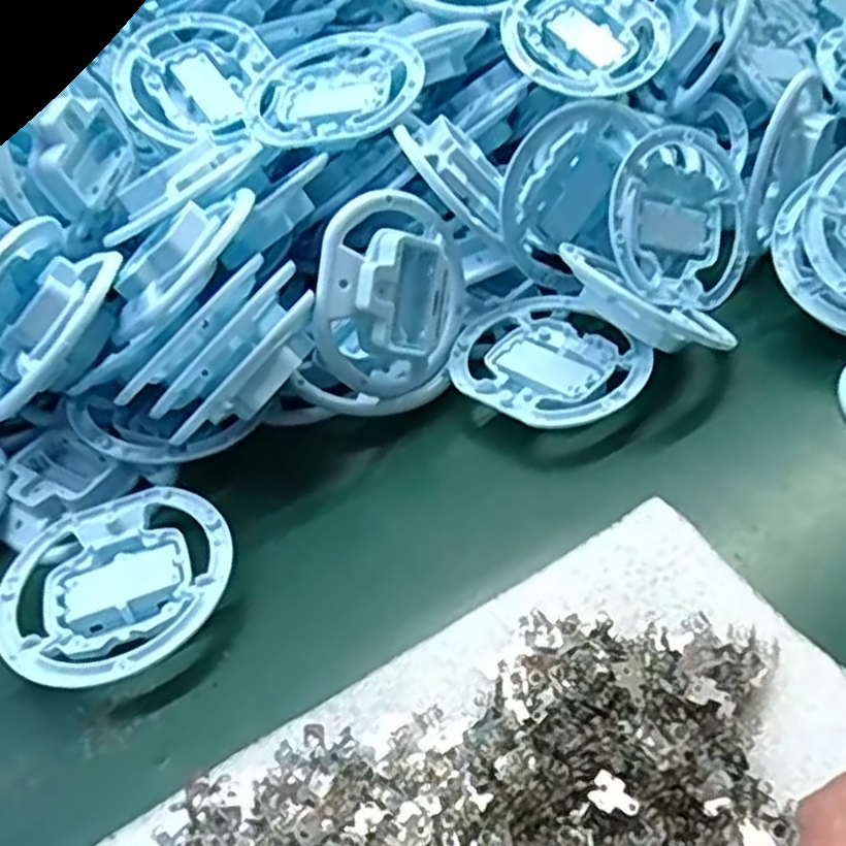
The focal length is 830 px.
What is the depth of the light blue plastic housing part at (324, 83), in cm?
48.2
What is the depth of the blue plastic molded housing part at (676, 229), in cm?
47.5
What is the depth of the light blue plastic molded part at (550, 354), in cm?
44.6
